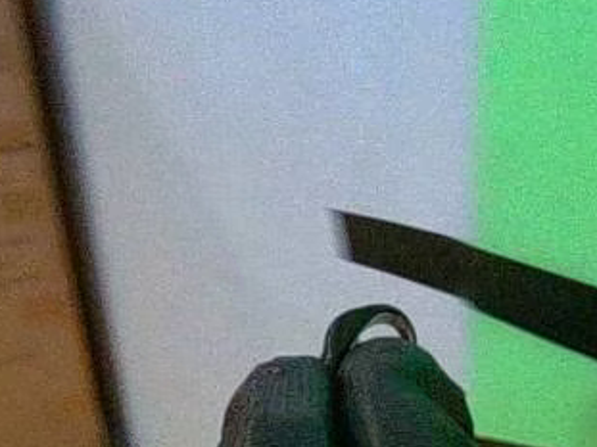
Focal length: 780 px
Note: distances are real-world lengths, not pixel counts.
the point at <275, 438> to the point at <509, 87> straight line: 11.7 centimetres
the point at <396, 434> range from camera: 7.1 centimetres
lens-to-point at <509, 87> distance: 16.7 centimetres
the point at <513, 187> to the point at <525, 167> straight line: 0.6 centimetres
